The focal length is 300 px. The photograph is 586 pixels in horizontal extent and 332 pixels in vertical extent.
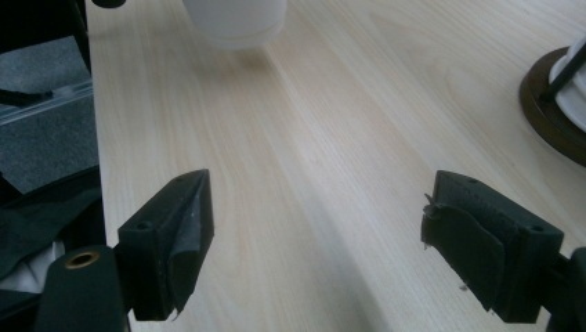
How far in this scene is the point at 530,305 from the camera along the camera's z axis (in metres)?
0.069

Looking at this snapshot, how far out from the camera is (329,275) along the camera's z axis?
0.501ft

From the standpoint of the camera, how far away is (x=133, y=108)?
222 millimetres

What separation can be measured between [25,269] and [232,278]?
0.694ft

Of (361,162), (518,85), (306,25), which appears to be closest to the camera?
(361,162)

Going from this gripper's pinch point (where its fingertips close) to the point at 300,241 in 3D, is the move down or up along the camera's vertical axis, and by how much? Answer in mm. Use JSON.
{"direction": "down", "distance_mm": 32}

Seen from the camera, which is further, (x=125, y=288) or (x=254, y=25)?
(x=254, y=25)

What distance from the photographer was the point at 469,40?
23.6cm

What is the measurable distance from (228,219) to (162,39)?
18.5 centimetres

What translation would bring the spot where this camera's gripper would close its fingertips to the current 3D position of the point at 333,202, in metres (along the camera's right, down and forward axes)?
(0.015, 0.012, 0.061)

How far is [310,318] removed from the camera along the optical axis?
143mm

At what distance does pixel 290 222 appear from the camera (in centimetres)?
16.9

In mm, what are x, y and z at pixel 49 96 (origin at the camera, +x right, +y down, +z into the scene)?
(-867, -254, 1063)

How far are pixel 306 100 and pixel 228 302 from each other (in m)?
0.139

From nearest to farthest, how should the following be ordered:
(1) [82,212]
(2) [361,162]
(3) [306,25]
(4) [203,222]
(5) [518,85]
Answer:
1. (4) [203,222]
2. (2) [361,162]
3. (5) [518,85]
4. (3) [306,25]
5. (1) [82,212]

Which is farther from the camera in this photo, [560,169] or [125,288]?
[560,169]

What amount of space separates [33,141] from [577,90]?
50.19 inches

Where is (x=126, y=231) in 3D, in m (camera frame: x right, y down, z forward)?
(-0.035, 0.014, 0.063)

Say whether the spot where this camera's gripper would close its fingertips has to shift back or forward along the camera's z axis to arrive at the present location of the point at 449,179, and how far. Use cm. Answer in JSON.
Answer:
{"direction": "back", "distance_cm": 2.3}

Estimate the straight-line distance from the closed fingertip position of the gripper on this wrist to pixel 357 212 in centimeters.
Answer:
6.6

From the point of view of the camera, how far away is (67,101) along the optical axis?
104.5 centimetres

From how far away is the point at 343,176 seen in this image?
0.182 meters

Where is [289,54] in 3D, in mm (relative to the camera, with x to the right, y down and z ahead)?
(-2, -91, 242)

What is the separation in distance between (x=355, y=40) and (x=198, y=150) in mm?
155

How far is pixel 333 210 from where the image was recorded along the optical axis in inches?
6.72

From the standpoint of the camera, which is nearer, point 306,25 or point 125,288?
point 125,288
